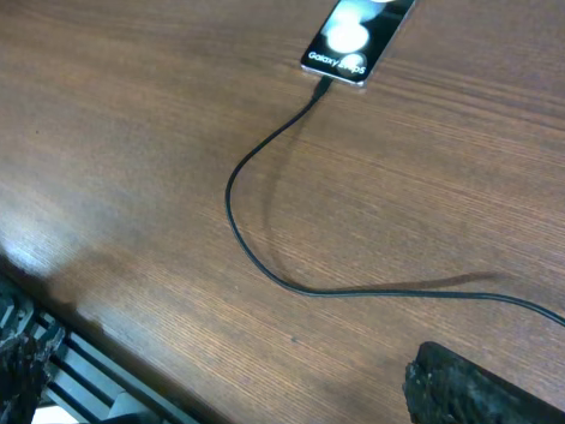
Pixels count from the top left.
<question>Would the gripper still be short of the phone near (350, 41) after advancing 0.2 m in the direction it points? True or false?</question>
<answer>True</answer>
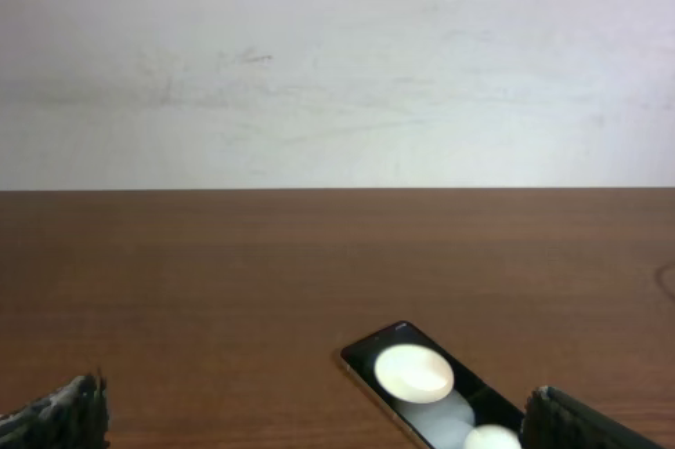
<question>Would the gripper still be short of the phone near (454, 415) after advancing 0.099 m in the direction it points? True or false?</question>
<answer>True</answer>
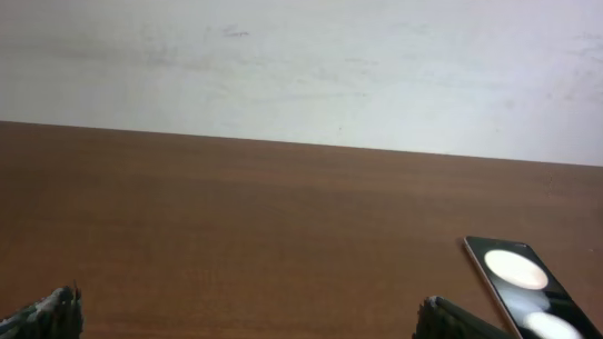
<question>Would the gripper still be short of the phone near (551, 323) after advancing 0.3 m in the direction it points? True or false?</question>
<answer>False</answer>
